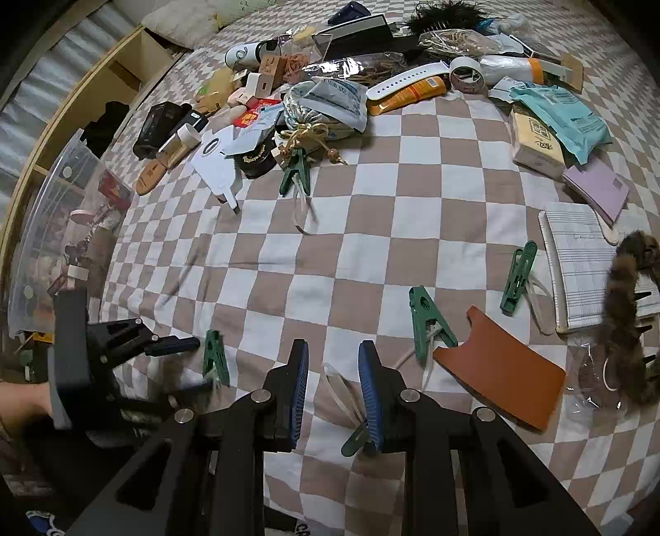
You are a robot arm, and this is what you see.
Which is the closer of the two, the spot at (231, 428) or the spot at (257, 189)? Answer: spot at (231, 428)
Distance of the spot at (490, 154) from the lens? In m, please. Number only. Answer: 0.18
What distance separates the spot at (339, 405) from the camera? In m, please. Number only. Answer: 0.18
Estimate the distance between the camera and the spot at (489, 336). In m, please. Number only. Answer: 0.14
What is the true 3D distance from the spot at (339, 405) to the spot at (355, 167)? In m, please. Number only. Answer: 0.21
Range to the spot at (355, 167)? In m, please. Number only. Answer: 0.23
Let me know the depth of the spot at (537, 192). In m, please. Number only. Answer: 0.16
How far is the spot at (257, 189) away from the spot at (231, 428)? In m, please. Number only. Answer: 0.25
